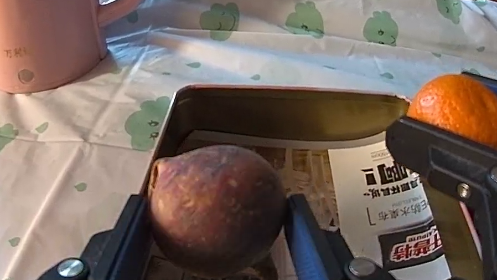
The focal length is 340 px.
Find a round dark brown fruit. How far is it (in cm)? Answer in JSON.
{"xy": [218, 201], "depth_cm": 9.8}
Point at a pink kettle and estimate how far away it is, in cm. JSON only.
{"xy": [43, 16], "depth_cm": 27.5}
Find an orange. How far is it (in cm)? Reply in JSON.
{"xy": [455, 103], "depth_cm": 9.5}
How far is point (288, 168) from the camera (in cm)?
21.0
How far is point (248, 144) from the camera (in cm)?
22.6
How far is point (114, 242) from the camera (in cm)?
8.8
